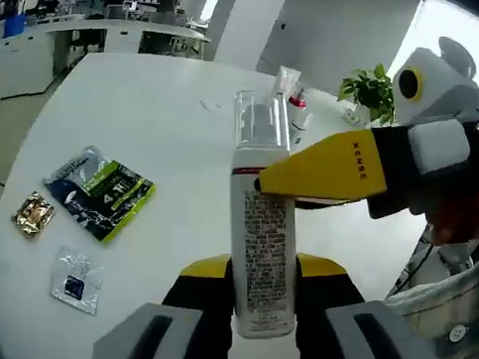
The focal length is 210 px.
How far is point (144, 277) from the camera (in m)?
0.168
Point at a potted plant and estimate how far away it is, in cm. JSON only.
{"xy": [368, 89], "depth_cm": 96.1}
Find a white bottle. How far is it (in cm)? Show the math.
Position in the image: (263, 218)
Endpoints: (231, 215), (294, 213)
Size in the image = sqrt((294 - 231)**2 + (215 - 213)**2) = 63 px
True size ~ 2.8 cm
Distance = focal length * true size / size in the image = 210 * 2.8 / 63 = 9.3 cm
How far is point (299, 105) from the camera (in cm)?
42.4
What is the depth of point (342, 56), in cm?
243.1
